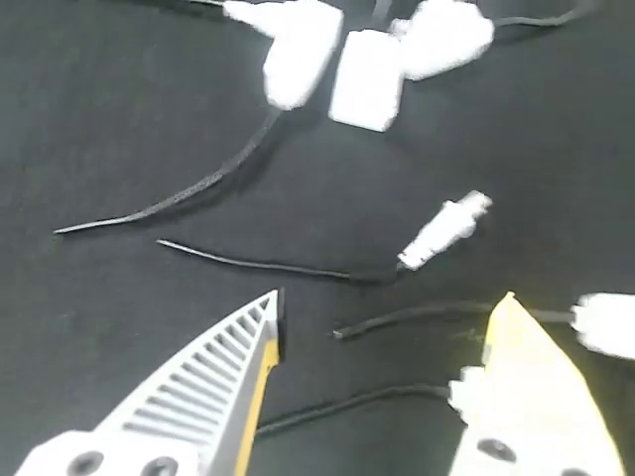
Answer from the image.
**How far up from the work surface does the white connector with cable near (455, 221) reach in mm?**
roughly 19 mm

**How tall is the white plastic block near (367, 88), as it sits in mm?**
roughly 21 mm

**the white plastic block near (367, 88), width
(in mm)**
roughly 36 mm

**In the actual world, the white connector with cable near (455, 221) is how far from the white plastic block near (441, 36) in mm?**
roughly 105 mm

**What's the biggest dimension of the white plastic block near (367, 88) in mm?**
roughly 54 mm

